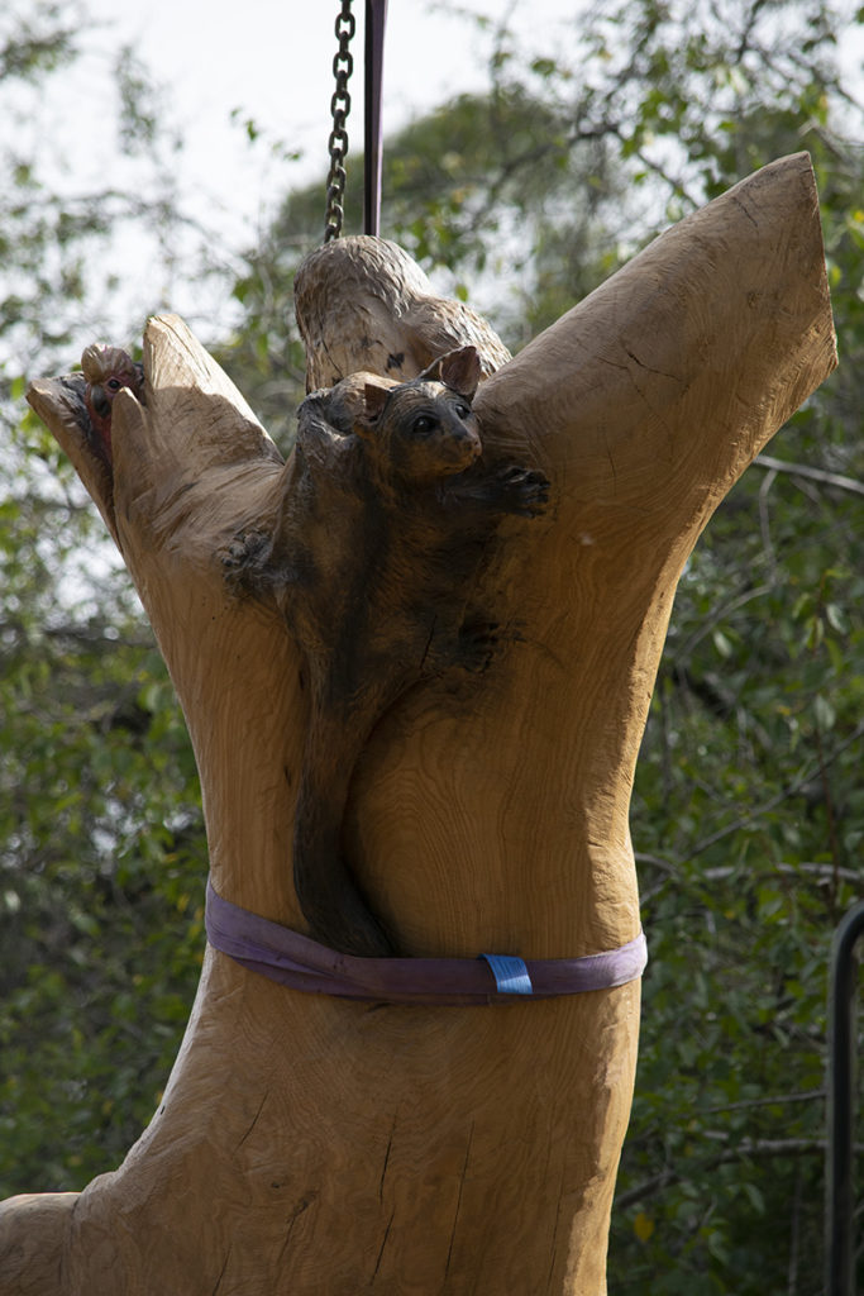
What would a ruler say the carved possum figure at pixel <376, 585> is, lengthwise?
close to 0.68 m
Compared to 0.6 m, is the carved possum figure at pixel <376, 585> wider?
no
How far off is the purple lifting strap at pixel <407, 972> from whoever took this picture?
Estimated at 2.55 m.
